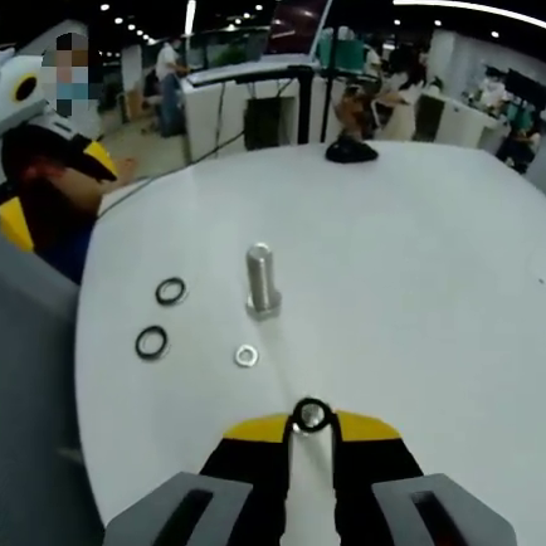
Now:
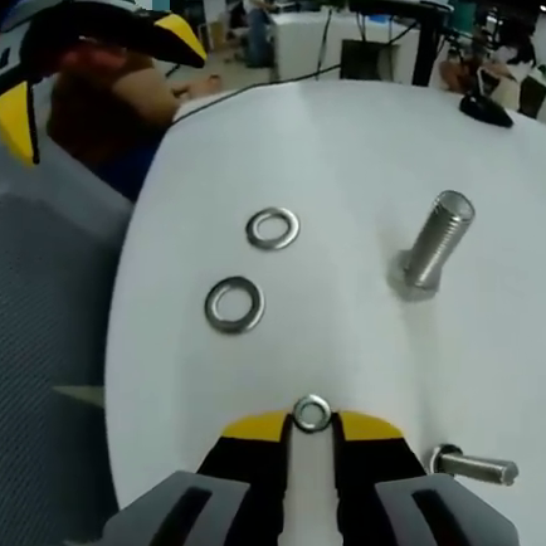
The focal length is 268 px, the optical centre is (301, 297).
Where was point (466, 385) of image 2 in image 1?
[315, 366]
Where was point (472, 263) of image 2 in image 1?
[315, 283]
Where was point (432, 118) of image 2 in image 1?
[297, 175]
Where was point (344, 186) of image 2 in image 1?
[219, 252]
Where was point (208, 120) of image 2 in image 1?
[124, 211]
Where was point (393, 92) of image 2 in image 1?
[267, 158]
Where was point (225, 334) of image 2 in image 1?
[150, 362]
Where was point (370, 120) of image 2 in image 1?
[244, 191]
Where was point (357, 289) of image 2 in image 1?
[228, 319]
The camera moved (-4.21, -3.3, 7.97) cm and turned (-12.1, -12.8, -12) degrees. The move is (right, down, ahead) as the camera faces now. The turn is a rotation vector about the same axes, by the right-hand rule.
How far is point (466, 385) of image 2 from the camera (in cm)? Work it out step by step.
Same point in image 1: (315, 366)
Lens distortion: too large to triangulate
Depth ~ 12.4 cm
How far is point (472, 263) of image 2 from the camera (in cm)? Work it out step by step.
Same point in image 1: (315, 283)
Lens distortion: too large to triangulate
Depth ~ 15.8 cm
